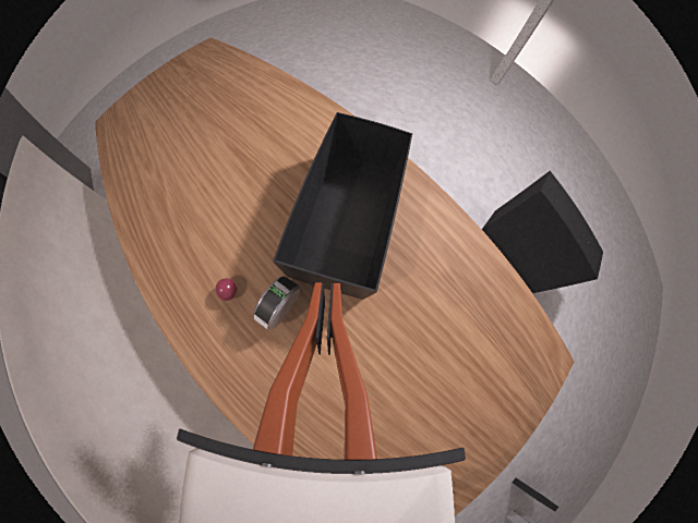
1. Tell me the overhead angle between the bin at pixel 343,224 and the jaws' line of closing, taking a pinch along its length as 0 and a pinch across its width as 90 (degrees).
76
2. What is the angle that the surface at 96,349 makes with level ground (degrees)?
90
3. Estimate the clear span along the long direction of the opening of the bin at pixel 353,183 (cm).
28
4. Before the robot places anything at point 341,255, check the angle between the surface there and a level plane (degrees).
0
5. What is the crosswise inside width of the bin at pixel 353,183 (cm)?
13
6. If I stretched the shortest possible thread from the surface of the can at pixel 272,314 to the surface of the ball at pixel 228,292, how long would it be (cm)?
6
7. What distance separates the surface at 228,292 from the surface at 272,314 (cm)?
11
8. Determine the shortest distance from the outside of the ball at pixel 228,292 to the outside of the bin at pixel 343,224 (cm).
9
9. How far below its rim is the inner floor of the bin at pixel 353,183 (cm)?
12
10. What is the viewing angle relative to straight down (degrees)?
14
